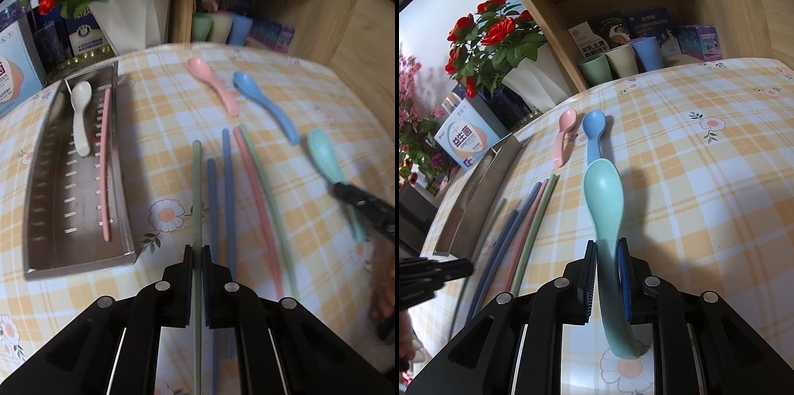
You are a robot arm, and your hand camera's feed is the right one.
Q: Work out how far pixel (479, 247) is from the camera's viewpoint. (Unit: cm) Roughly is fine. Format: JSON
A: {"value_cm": 23}
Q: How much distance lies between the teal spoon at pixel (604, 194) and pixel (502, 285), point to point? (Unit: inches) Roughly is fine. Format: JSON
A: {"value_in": 6}
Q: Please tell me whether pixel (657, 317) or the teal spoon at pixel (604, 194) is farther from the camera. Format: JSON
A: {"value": "teal spoon at pixel (604, 194)"}
